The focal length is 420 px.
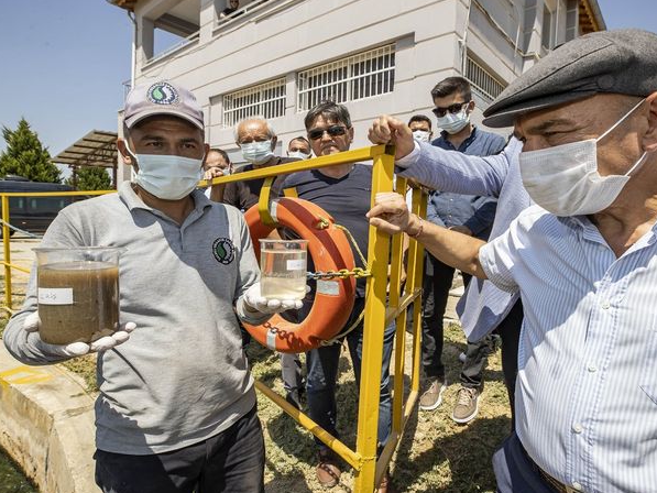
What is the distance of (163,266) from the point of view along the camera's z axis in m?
1.30

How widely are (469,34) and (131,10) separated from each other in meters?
13.0

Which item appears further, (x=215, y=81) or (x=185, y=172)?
(x=215, y=81)

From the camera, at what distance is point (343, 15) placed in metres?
7.95

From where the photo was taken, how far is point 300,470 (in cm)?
237

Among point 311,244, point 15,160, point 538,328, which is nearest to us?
point 538,328

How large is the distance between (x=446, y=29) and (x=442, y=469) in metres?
6.32

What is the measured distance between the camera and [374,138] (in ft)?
4.68

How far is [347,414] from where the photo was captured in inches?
112

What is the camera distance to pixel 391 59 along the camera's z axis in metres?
7.39

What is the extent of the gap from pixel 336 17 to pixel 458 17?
268 cm

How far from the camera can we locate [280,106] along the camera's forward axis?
987cm

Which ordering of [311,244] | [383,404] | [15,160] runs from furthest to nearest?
[15,160] → [383,404] → [311,244]

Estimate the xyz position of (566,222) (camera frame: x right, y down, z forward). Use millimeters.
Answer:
(602, -60, 1020)

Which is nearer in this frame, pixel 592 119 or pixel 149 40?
pixel 592 119

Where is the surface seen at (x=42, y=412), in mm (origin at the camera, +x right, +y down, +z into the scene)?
(-1765, 1028, 2750)

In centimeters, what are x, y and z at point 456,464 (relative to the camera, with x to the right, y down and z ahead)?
(72, 122, 230)

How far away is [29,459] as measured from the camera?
2956 mm

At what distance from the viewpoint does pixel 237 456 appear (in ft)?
4.69

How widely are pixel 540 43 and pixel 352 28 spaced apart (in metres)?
5.46

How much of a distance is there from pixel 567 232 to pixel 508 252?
204mm

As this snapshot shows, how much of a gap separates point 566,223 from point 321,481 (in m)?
1.89

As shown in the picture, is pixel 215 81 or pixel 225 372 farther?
pixel 215 81
